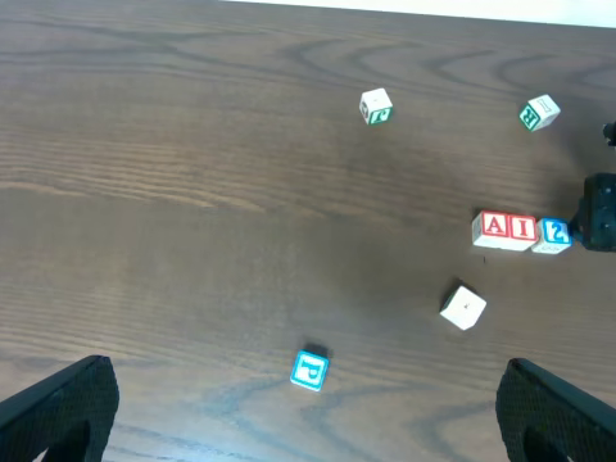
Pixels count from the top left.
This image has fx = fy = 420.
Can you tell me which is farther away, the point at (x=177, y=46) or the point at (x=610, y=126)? point at (x=177, y=46)
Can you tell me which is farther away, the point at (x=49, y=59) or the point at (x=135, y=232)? point at (x=49, y=59)
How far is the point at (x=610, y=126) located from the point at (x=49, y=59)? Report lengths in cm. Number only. 69.9
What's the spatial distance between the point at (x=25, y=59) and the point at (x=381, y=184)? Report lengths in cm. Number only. 53.5
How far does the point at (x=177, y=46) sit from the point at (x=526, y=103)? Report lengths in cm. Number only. 48.1
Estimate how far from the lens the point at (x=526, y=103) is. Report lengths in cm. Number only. 52.5
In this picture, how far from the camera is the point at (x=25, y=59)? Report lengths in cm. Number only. 58.7
